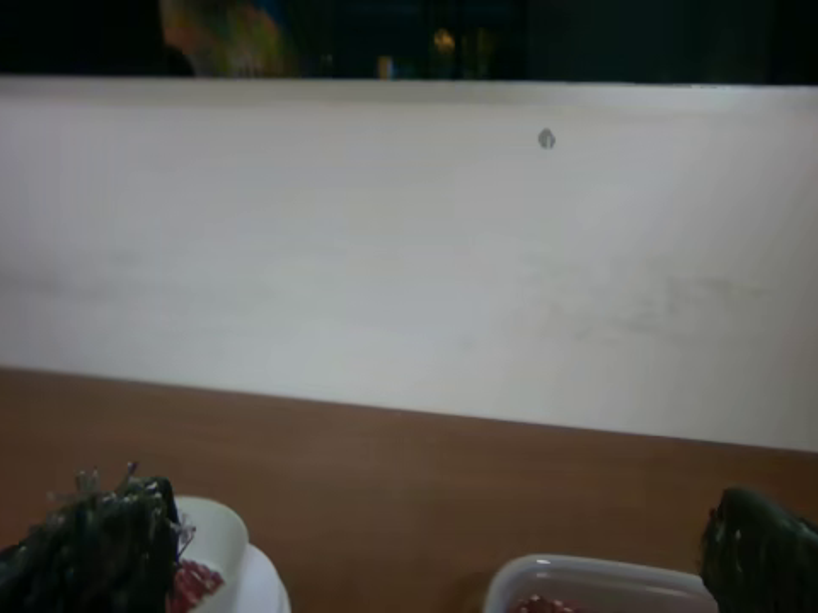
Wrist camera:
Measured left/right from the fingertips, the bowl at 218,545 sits 16 centimetres to the left.
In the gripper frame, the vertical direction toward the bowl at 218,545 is down.
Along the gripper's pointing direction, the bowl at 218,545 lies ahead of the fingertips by 20 centimetres.
